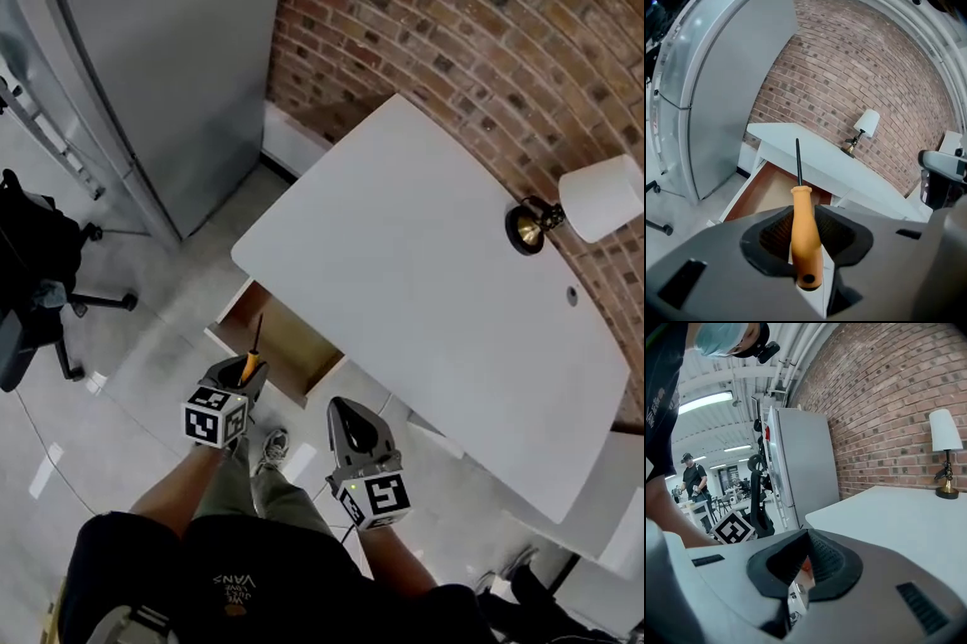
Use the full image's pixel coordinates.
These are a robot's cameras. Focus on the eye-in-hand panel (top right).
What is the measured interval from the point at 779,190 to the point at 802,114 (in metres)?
0.609

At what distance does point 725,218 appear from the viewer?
0.172 meters

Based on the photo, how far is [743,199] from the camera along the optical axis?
256 millimetres

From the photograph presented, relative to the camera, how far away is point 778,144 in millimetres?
193

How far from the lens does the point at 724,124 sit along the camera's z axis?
0.451 m

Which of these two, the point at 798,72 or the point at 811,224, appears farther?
the point at 798,72

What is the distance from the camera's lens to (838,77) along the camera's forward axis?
58.4cm

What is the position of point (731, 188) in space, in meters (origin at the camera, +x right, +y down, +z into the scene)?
(-0.717, 0.271, 0.744)

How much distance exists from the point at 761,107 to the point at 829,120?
59.1cm

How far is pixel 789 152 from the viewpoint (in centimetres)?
19.6

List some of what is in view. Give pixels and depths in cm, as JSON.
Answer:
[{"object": "screwdriver", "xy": [805, 238], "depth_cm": 8.5}]

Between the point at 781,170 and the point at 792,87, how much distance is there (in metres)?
0.663

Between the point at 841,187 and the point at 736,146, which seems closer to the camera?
the point at 841,187

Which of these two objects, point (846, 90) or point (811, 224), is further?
point (846, 90)

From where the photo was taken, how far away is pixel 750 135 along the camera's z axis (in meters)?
0.801

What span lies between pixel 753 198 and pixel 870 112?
0.868 m

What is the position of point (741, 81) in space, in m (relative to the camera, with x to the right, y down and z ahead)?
(-0.373, -0.462, 0.383)

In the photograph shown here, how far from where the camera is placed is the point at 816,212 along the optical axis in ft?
0.335
